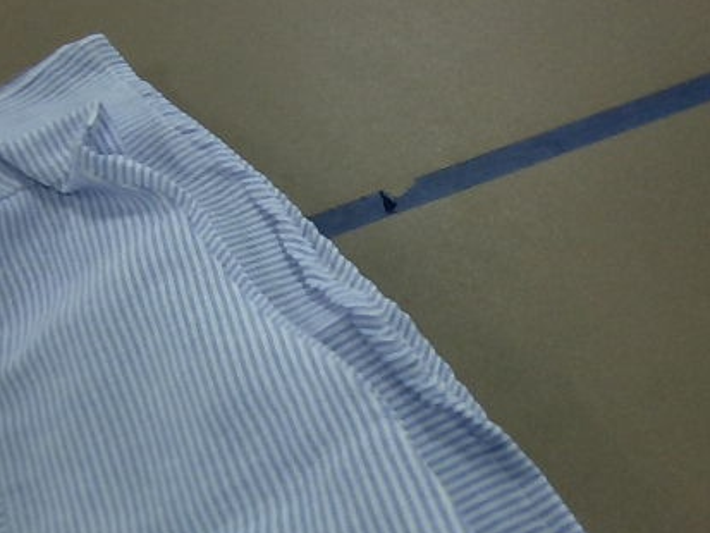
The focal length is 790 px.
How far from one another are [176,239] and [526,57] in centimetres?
13.7

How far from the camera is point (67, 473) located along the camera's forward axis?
203 mm

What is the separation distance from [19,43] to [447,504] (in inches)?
9.42

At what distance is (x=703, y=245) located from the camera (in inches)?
9.34

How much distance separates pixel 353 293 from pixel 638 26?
14.8 centimetres

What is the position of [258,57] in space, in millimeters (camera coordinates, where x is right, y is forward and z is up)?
(-35, 289, 74)

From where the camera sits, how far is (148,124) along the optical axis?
24.7cm

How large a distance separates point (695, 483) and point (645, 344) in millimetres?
40

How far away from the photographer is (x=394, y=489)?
17.6 cm

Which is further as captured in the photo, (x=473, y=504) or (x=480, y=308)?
(x=480, y=308)

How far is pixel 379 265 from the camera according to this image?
0.244 metres

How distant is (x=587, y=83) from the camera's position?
10.63 inches

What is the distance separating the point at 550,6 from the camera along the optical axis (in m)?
0.288

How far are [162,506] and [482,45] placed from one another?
7.34 inches

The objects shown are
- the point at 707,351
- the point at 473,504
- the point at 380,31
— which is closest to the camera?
the point at 473,504

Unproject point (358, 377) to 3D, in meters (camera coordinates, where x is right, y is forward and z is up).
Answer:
(0.001, 0.197, -0.028)

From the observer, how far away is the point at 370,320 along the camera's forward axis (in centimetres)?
20.7

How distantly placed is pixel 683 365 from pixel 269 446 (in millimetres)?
116

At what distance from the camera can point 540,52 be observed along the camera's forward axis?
0.278 meters

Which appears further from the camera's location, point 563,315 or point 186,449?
point 563,315

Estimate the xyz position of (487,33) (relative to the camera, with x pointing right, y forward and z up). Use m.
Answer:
(0.046, 0.284, 0.081)

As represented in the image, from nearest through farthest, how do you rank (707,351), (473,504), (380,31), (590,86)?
1. (473,504)
2. (707,351)
3. (590,86)
4. (380,31)

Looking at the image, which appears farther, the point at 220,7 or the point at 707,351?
the point at 220,7
